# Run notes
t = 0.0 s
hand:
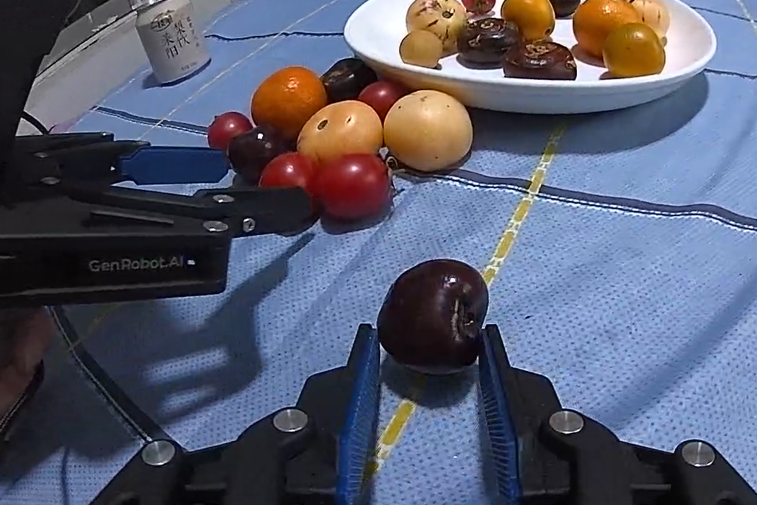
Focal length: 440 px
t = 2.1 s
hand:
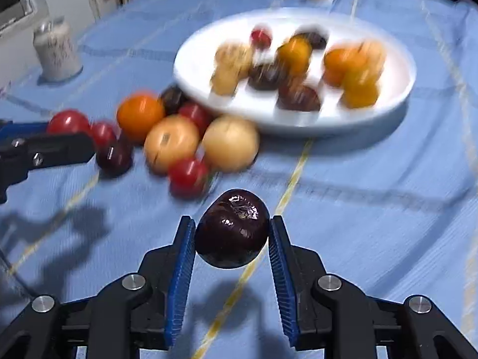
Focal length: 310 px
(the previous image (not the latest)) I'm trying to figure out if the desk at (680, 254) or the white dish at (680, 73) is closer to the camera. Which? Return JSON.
{"estimate": "desk"}
